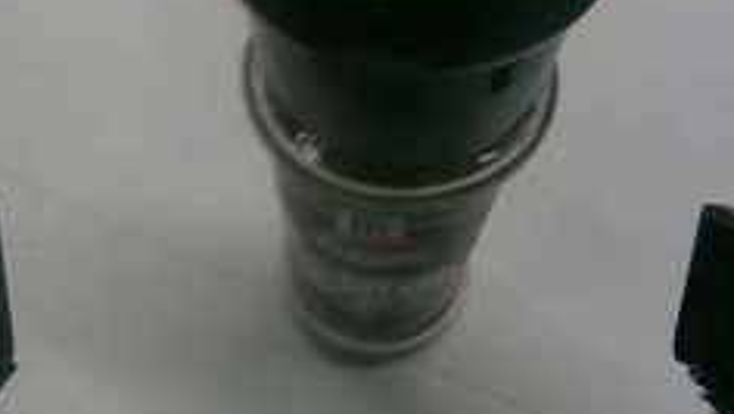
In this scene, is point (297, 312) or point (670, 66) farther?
point (670, 66)

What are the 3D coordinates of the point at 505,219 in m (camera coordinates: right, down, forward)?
(0.033, 0.003, 0.172)

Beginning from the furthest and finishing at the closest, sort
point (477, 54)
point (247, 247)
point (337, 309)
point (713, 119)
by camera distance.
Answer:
point (713, 119), point (247, 247), point (337, 309), point (477, 54)

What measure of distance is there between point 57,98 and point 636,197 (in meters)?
0.16

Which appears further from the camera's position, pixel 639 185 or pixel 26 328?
pixel 639 185

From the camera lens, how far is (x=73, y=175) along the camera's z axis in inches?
6.85

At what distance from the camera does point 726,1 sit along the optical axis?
207mm

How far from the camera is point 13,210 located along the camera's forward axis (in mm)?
169

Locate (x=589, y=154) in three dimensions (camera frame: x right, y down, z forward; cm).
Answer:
(5.6, -1.4, 18.1)

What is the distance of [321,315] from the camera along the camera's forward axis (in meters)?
0.14

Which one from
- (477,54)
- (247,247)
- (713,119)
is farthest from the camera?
(713,119)

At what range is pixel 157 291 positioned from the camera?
160 mm

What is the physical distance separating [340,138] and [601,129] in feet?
0.40

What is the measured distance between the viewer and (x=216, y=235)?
0.17 meters

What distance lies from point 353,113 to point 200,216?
10.2 cm

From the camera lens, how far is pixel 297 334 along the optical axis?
15.7cm

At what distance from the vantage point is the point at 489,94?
7.5 cm

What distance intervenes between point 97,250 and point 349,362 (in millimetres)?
69

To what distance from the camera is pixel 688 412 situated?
0.15m

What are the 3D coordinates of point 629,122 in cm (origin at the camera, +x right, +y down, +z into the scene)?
(6.8, -2.2, 18.6)

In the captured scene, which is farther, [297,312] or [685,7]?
[685,7]

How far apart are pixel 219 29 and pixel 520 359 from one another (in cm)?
12.5

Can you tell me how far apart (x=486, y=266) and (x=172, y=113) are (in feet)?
0.31
